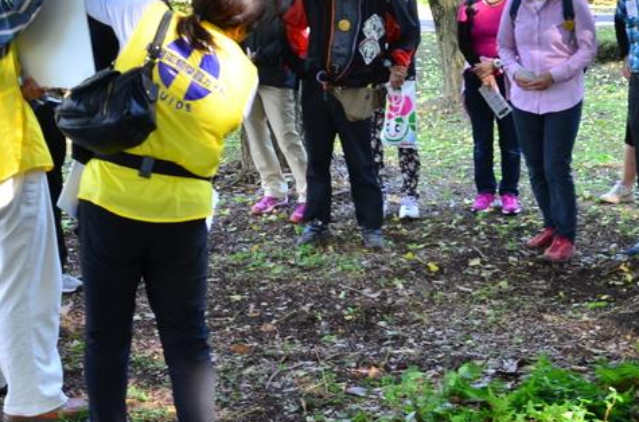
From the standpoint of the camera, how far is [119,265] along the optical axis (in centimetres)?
400

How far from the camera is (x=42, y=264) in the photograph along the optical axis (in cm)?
482

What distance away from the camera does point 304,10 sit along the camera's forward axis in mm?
7315

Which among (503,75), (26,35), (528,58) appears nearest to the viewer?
(26,35)

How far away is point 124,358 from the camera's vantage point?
425cm

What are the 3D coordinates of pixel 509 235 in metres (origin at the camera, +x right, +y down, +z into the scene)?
(1.31, 0.18, 7.60)

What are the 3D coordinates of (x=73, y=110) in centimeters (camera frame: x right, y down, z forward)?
(-80, -33, 377)

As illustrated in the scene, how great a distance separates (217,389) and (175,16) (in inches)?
78.4

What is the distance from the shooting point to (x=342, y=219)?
26.9 feet

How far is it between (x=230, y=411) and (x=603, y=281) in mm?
2568

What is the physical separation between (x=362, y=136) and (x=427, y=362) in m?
2.29

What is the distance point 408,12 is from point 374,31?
11.1 inches

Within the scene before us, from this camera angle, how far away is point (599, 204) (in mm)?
8392

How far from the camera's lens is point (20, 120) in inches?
183

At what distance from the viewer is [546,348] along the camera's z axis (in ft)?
17.5

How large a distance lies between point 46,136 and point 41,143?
168 centimetres

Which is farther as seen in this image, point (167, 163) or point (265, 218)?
point (265, 218)

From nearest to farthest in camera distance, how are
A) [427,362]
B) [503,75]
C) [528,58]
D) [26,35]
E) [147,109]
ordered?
[147,109] < [26,35] < [427,362] < [528,58] < [503,75]

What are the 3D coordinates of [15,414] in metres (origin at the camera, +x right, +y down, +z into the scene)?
(-1.23, 0.83, 4.83)

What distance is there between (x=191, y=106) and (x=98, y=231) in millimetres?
553

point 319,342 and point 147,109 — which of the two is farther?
point 319,342

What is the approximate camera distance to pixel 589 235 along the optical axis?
24.6 ft
